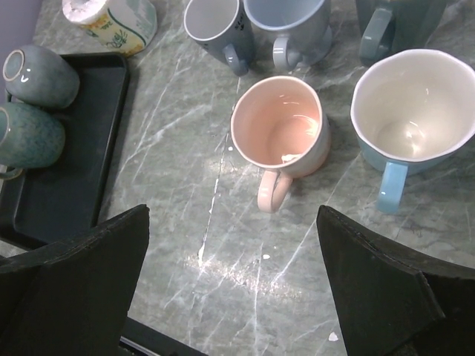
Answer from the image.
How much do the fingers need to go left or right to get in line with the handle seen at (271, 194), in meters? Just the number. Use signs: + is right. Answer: 0.031
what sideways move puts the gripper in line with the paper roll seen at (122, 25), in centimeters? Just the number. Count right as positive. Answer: -17.1
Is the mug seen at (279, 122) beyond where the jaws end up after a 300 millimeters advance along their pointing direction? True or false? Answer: False
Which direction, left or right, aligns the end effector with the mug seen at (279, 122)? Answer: right
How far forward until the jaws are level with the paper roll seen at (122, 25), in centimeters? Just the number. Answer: 35.3
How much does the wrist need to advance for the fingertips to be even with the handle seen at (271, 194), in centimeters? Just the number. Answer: 7.8
